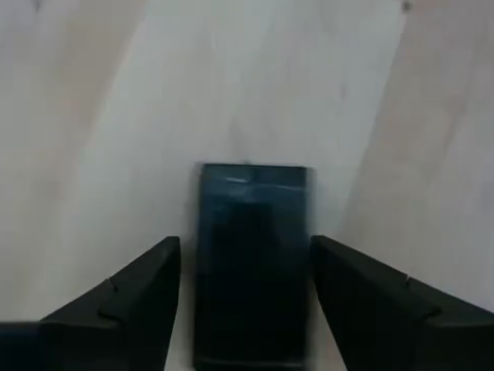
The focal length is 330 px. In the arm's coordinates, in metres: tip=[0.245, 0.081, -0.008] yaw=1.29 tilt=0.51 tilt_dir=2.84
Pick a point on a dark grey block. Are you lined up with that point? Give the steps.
Dark grey block: at (252, 262)
Going straight down, the gripper lands at: (244, 247)
Offset right in the image ≈ 0.001 m
Offset up in the image ≈ -0.004 m
Image right, in the arm's axes = (cos(yaw), sin(yaw)) = (cos(1.29), sin(1.29)) = (0.277, 0.961)
Image up, in the arm's axes = (-sin(yaw), cos(yaw)) = (-0.961, 0.277)
Move = offset right * image right + offset up * image up = 0.001 * (0.277, 0.961) + (-0.004) * (-0.961, 0.277) = (0.004, 0.000) m
Goal = tip + move = (0.245, 0.081) + (0.004, 0.000) = (0.249, 0.081) m
Length of the move = sqrt(0.004^2 + 0.000^2) = 0.004 m
Lined up (within 0.02 m)? 0.004 < 0.02, so yes
